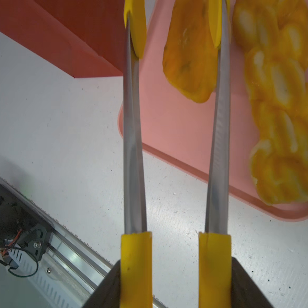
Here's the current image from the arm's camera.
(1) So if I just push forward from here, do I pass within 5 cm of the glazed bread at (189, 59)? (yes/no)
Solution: no
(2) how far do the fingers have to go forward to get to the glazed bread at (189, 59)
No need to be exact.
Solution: 11 cm or so.
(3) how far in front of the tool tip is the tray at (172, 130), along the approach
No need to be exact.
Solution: Close to 17 cm.
